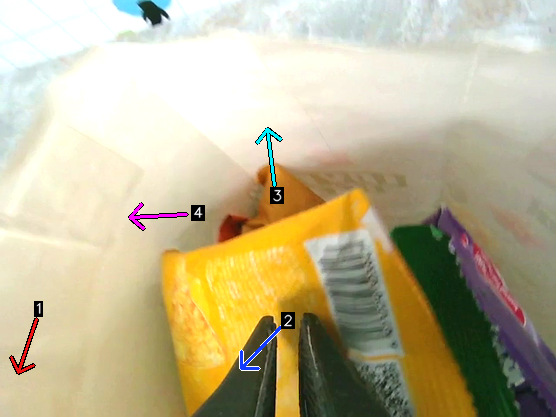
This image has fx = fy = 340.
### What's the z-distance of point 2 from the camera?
64 mm.

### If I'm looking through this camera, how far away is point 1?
109 mm.

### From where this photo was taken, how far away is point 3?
155 mm.

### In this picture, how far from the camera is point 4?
153 mm.

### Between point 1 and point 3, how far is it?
127 mm.

